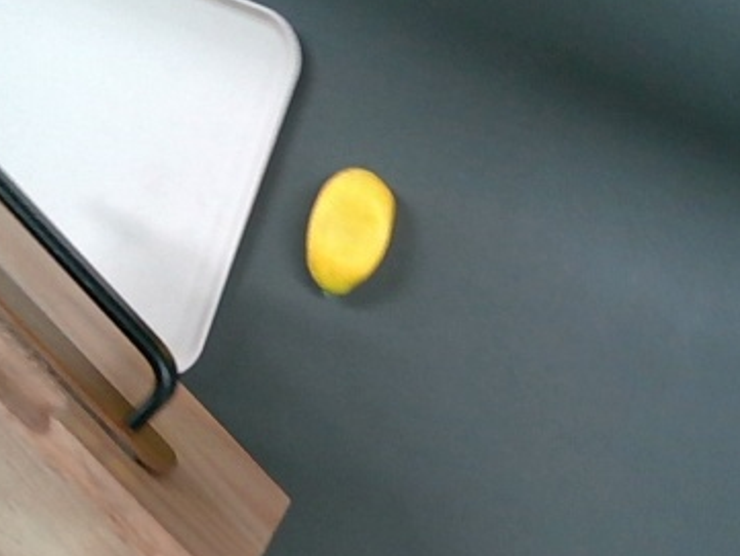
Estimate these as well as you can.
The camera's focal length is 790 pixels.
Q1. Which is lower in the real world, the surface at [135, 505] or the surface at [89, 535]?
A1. surface at [89, 535]

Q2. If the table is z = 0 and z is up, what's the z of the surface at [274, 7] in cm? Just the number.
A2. 0.0

